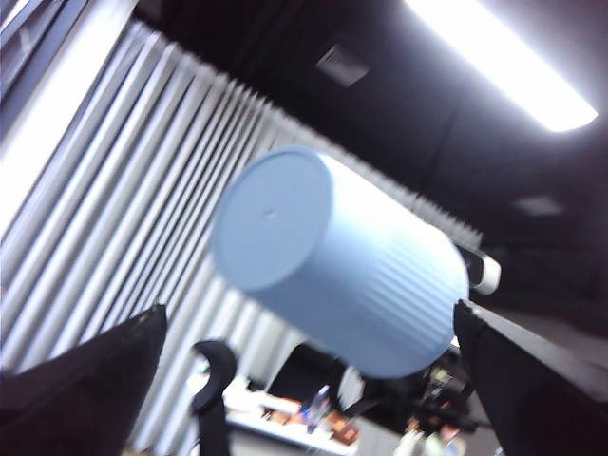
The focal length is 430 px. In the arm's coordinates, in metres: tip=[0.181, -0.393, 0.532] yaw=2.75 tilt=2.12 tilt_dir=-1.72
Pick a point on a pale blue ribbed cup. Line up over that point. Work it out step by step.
Pale blue ribbed cup: pixel (324, 265)
Where the gripper would land: (310, 315)
Offset right in the picture: about -0.001 m
Offset up in the picture: about 0.003 m
Picture right, in the arm's axes = (cos(yaw), sin(yaw)) = (cos(2.75), sin(2.75)) = (-0.924, 0.382)
Picture up, in the arm's axes = (-sin(yaw), cos(yaw)) = (-0.382, -0.924)
Move = offset right * picture right + offset up * picture up = -0.001 * (-0.924, 0.382) + 0.003 * (-0.382, -0.924) = (0.000, -0.003) m
Target = tip + move = (0.181, -0.393) + (0.000, -0.003) = (0.181, -0.396) m
Length of the move = sqrt(0.000^2 + (-0.003)^2) = 0.003 m
Lined up before the move (within 0.02 m)? 0.003 < 0.02, so yes
